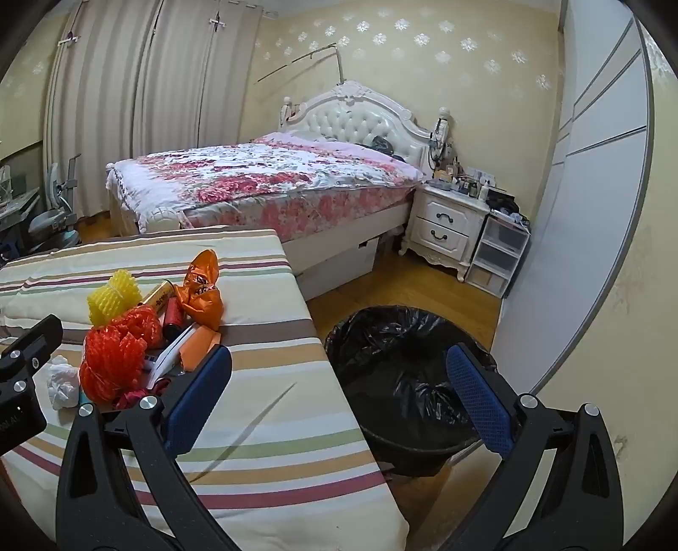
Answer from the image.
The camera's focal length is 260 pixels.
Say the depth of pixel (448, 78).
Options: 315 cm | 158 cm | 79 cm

158 cm

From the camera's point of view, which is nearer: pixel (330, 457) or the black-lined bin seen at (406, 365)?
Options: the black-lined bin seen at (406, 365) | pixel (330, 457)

pixel (330, 457)

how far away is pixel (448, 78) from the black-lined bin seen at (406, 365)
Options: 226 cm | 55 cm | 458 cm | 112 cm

226 cm

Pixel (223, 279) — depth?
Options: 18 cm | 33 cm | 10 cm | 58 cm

33 cm

